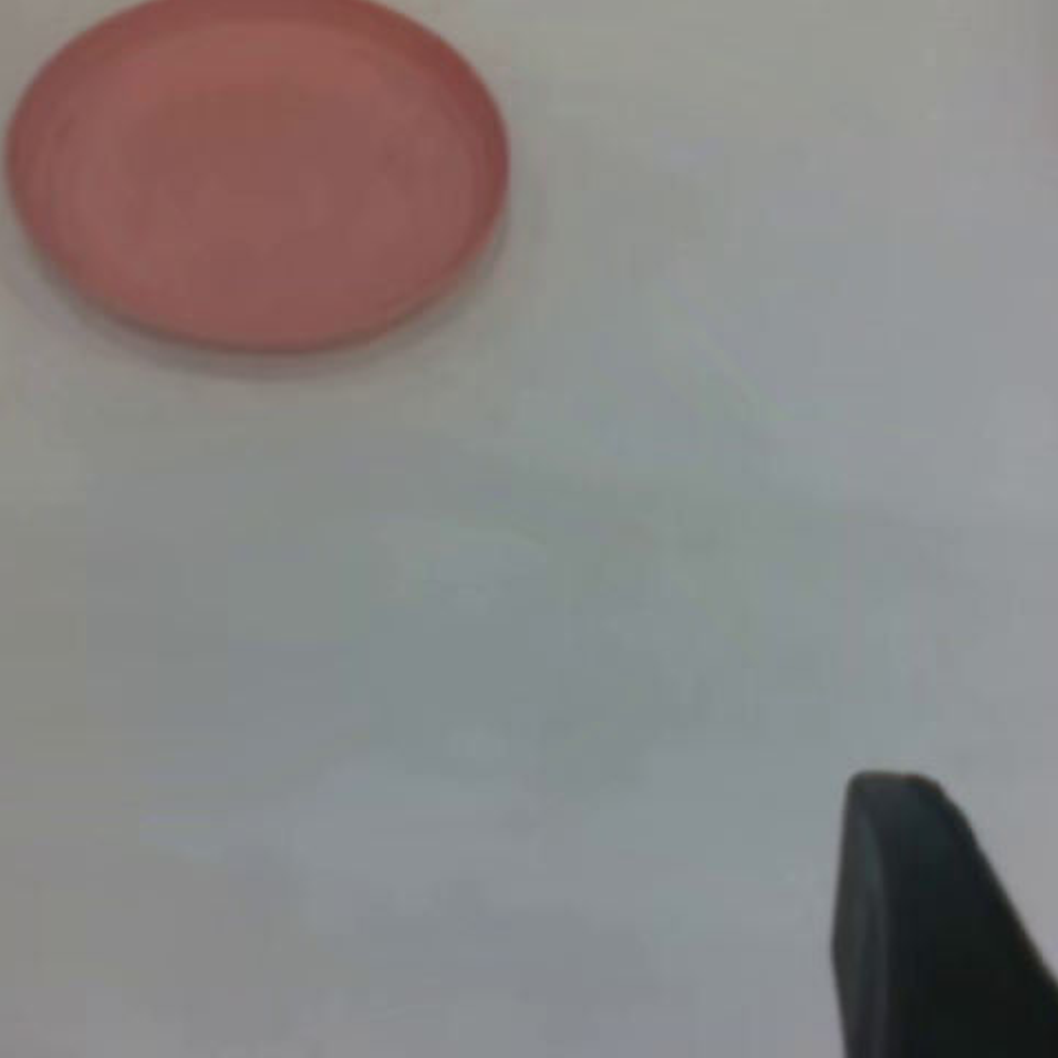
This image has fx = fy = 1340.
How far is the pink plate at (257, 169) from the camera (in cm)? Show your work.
Actual size ≈ 20.4 cm
Edge pixels: (7, 174), (505, 174)
Apparent size = 505 − 7 = 498 px
Distance from the camera = focal length × actual size ÷ apparent size = 1340 × 20.4 ÷ 498 = 54.9 cm
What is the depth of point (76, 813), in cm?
43.0
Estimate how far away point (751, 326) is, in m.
0.554
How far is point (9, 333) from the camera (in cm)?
52.7
